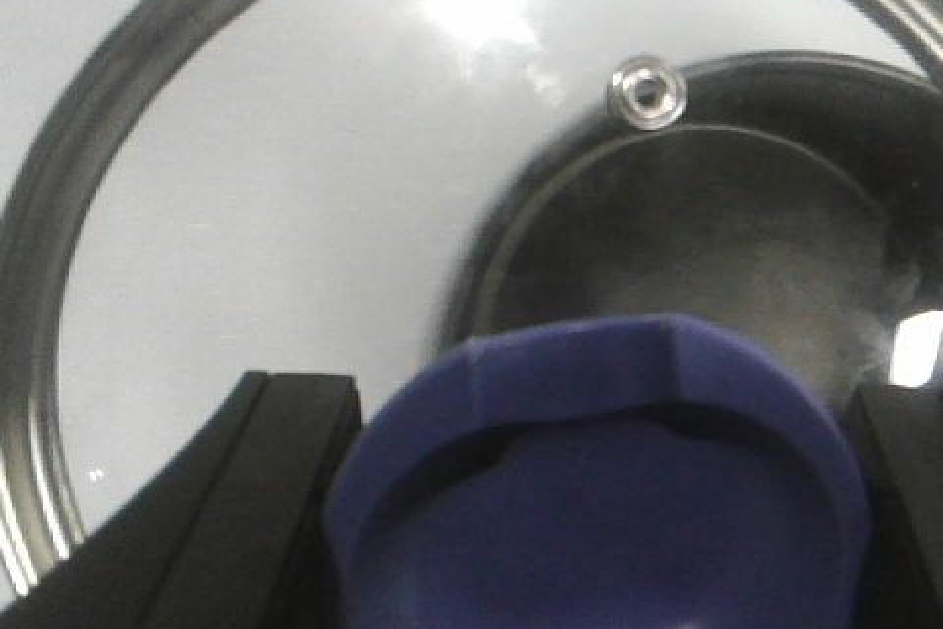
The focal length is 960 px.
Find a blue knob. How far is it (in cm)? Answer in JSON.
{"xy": [600, 525], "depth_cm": 9.5}
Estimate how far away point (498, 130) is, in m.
0.29
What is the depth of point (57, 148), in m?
0.18
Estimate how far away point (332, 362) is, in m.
0.29
